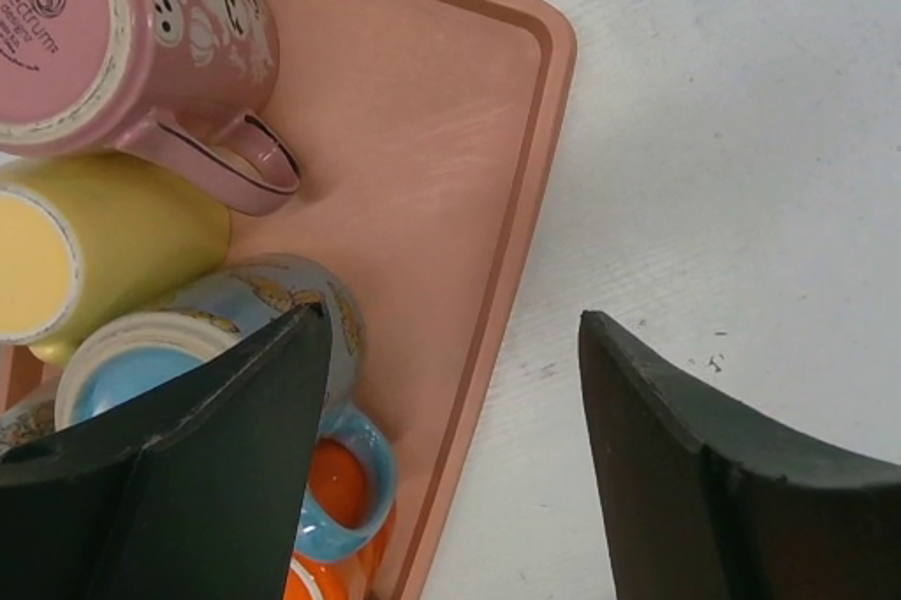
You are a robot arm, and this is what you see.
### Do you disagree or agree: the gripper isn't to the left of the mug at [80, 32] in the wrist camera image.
agree

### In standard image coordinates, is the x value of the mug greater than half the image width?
no

